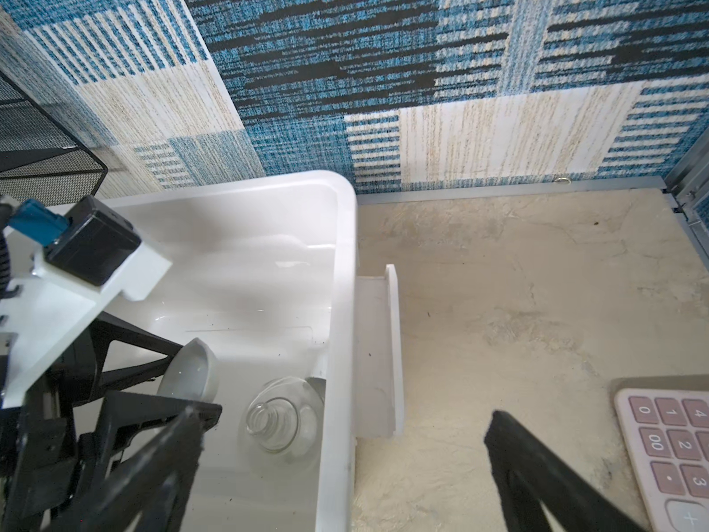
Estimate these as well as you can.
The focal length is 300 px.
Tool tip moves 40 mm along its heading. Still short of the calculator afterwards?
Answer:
Yes
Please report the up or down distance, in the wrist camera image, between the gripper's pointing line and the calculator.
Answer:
Down by 124 mm
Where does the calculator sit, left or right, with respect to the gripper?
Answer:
Right
